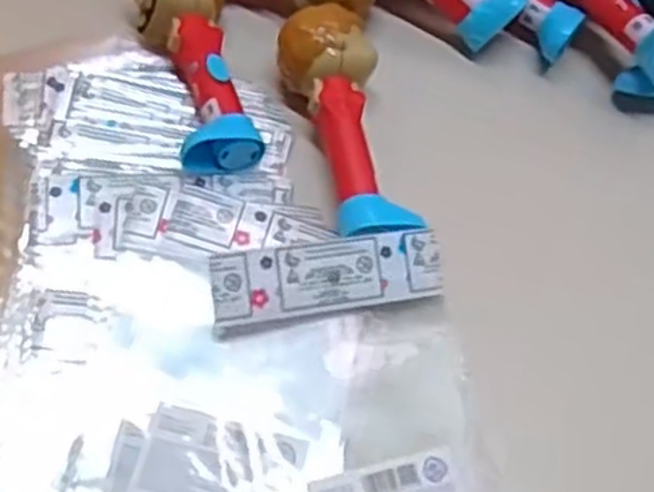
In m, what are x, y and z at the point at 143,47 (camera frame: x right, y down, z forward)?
(-0.092, -0.100, 0.445)

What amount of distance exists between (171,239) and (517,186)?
0.190 metres

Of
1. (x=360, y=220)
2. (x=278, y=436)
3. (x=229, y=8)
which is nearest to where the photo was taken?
(x=278, y=436)

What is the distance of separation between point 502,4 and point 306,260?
0.568 ft

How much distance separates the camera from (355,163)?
0.393m

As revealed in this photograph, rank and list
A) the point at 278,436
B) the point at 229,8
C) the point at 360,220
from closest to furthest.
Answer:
the point at 278,436 < the point at 360,220 < the point at 229,8

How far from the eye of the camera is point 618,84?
443mm

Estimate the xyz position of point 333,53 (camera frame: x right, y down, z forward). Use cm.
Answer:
(0.3, -8.9, 40.8)

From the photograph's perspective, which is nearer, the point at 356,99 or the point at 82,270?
the point at 82,270

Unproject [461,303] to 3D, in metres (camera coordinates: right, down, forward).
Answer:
(0.072, 0.031, 0.475)

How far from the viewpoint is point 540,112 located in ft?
1.503

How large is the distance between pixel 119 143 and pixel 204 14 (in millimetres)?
76

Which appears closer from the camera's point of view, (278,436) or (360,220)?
(278,436)

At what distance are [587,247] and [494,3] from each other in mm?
133

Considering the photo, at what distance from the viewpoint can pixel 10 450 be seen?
0.339 m

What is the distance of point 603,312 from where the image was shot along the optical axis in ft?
1.505

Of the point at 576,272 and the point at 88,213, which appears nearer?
the point at 88,213

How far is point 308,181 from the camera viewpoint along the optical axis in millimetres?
419

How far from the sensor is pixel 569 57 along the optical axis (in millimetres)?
457

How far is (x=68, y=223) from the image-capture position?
37.7 centimetres

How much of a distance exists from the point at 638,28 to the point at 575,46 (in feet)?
0.178

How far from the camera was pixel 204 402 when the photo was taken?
1.144 feet

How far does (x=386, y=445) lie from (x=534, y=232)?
16.6 centimetres
